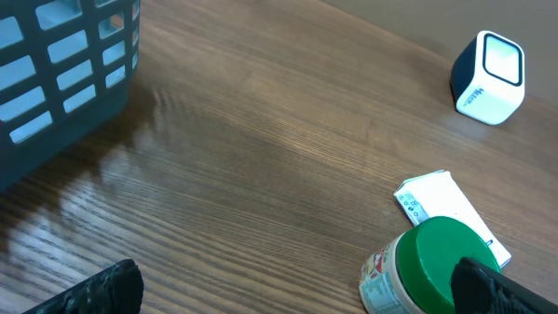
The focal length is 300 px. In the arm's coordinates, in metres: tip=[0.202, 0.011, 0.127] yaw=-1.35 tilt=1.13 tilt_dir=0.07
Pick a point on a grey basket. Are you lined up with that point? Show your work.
Grey basket: pixel (69, 38)
Spot straight below the gripper: below the picture
Offset right in the picture ≈ -0.129 m
Offset up in the picture ≈ 0.134 m
Picture right, in the arm's axes = (cos(yaw), sin(yaw)) = (cos(-1.35), sin(-1.35)) = (0.219, -0.976)
Picture up, in the arm's axes = (-sin(yaw), cos(yaw)) = (0.976, 0.219)
Move = offset right × picture right + offset up × picture up = -0.129 × (0.219, -0.976) + 0.134 × (0.976, 0.219) = (0.103, 0.155) m
Goal = tip + move = (0.202, 0.011) + (0.103, 0.155) = (0.305, 0.166) m
Distance to move = √(0.103² + 0.155²) = 0.186 m
Lined up (within 0.02 m)? 0.186 ≥ 0.02, so no
